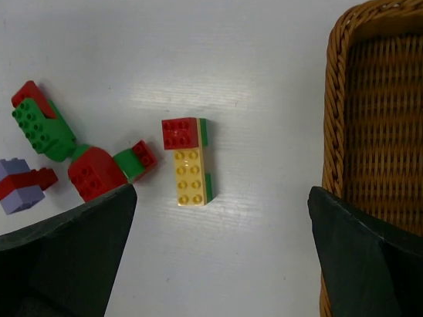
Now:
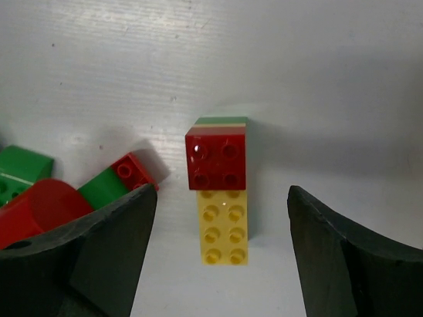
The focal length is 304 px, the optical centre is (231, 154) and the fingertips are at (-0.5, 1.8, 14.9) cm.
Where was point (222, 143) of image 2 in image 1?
[179, 122]
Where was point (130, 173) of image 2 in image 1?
[140, 150]
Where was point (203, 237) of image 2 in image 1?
[177, 186]
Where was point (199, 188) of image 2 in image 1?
[167, 148]
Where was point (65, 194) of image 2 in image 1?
[105, 157]
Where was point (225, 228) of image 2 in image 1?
[189, 181]
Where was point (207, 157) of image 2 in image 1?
[171, 130]
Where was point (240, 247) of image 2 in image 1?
[199, 192]
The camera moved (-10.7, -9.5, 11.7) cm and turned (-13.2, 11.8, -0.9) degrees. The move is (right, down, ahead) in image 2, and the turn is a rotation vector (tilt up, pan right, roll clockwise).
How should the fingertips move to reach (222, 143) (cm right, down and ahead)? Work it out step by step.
Same point in image 1: (179, 122)
Lens distortion: small
Without the rotation = (179, 122) rotated by (13.2, -11.8, 0.9) degrees = (107, 42)
Shift in x = 107 - 222 = -115 px
Pixels from centre = 107 - 231 = -124 px
Depth = (focal length × move right - pixels from centre × move ahead) / shift = (304 × (-10.7) - (-124) × 11.7) / (-115) = (-3252.8 - (-1450.8)) / (-115) = -1802 / (-115) = 15.7 cm
Right of the camera = (x - centre x) × depth / focal length = (222 - 231) × 15.7 / 304 = -0.5 cm
Down from the camera = (y - centre y) × depth / focal length = (143 - 154) × 15.7 / 304 = -0.6 cm
Offset = (right, down, depth) - fingertips = (-0.5, -0.6, 15.7) - (-0.5, 1.8, 14.9) = (0.0, -2.4, 0.8) cm
Would closing now pinch that exact spot? no
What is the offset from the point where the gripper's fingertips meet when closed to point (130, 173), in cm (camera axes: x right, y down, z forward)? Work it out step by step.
Same point in image 1: (140, 150)
Lens distortion: small
Without the rotation = (140, 150) rotated by (13.2, -11.8, 0.9) degrees = (62, 72)
Shift in y = 72 - 173 = -101 px
Pixels from centre = 72 - 154 = -82 px
Depth = (focal length × move down - pixels from centre × move ahead) / shift = (304 × (-9.5) - (-82) × 11.7) / (-101) = (-2888 - (-959.4)) / (-101) = -1928.6 / (-101) = 19.1 cm
Right of the camera = (x - centre x) × depth / focal length = (130 - 231) × 19.1 / 304 = -6.3 cm
Down from the camera = (y - centre y) × depth / focal length = (173 - 154) × 19.1 / 304 = 1.2 cm
Offset = (right, down, depth) - fingertips = (-6.3, 1.2, 19.1) - (-0.5, 1.8, 14.9) = (-5.8, -0.6, 4.2) cm
Would closing now pinch that exact spot? no
